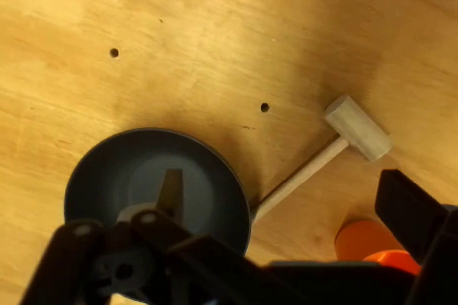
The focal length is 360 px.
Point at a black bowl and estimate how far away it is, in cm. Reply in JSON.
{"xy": [203, 199], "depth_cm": 38.8}
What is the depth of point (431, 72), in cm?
33.9
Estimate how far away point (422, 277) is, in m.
0.081
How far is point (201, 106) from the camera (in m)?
0.368
